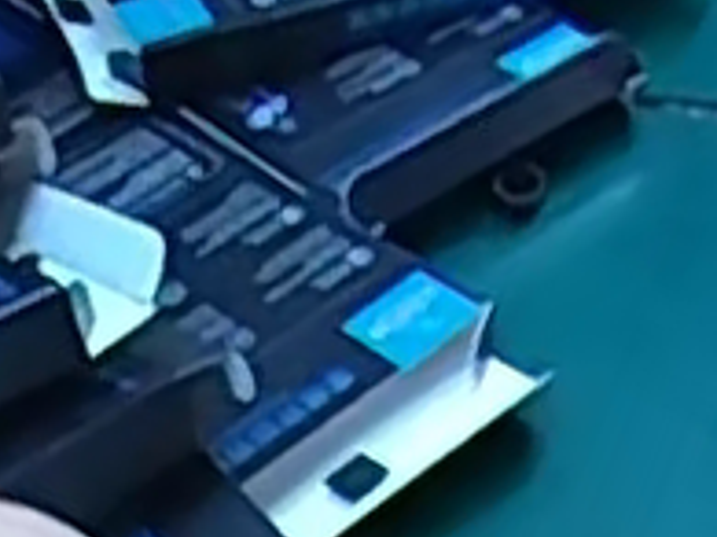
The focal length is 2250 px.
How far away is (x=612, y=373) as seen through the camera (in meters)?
0.498

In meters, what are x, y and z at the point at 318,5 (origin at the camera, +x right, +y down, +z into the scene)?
(-0.010, -0.068, 0.579)

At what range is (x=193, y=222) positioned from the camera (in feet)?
1.748

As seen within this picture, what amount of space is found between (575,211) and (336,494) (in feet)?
0.370

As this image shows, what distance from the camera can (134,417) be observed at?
1.390 ft

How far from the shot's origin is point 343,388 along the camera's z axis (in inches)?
19.12

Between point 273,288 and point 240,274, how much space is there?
0.40 inches

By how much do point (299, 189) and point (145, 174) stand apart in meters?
0.039

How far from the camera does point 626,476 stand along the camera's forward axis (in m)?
0.484

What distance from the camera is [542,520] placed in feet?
1.575

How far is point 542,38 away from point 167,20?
98mm

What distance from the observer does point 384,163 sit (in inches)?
21.12

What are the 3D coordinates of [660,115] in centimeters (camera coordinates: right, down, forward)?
(7.7, -3.9, 57.4)

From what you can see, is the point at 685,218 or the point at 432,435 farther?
the point at 685,218

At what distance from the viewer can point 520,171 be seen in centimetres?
55.4

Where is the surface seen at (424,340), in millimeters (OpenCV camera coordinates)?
(15, 16, 495)

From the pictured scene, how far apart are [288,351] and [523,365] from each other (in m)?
0.053

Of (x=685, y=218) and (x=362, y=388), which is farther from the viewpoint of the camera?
(x=685, y=218)

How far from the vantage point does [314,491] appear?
0.478 metres

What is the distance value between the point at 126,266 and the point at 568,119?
168mm
